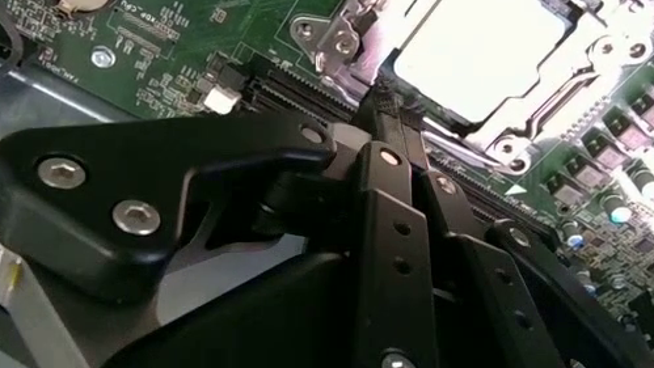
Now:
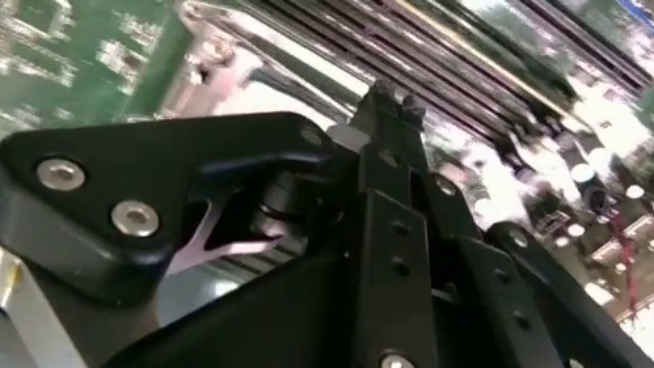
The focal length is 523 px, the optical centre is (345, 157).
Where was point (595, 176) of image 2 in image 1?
out of view
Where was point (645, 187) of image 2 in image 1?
out of view
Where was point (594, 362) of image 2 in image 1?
on the gripper
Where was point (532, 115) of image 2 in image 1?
out of view
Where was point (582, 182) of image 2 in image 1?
out of view
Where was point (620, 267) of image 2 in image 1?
out of view
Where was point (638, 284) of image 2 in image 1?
out of view
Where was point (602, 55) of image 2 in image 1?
out of view
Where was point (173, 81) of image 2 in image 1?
out of view
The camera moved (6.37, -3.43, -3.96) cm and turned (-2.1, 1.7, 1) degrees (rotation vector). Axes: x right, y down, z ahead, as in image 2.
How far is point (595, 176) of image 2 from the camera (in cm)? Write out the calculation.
In image 1: out of view, so can't triangulate
Estimated depth ≈ 21.8 cm
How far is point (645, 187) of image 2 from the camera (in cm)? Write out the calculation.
In image 1: out of view, so can't triangulate
Estimated depth ≈ 21.9 cm
